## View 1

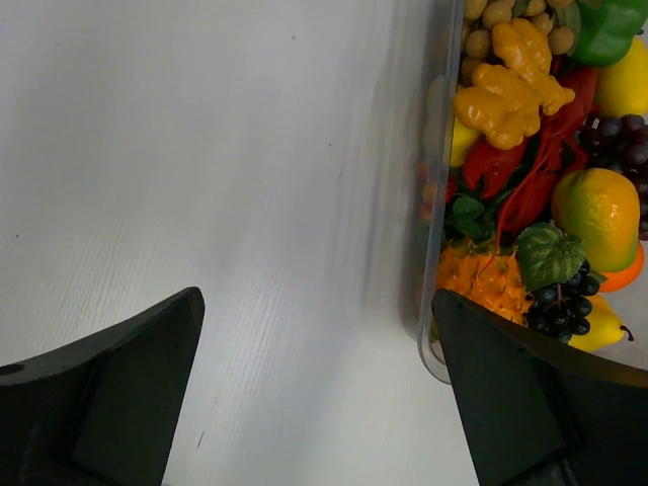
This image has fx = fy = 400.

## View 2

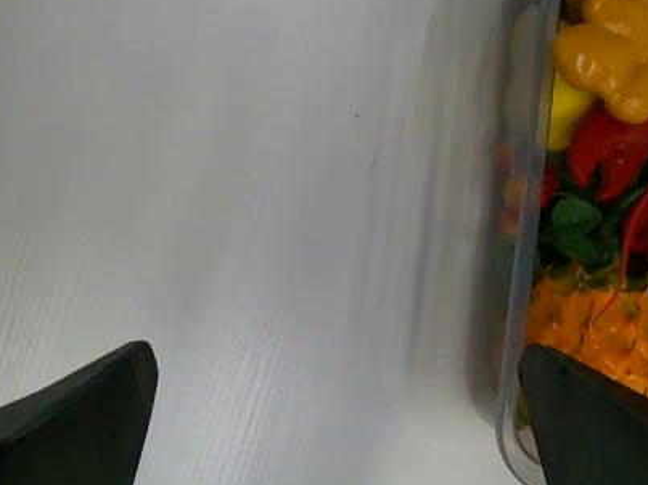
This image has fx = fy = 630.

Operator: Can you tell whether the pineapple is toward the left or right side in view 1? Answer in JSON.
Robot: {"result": "right"}
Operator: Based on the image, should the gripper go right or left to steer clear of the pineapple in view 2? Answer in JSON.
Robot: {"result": "left"}
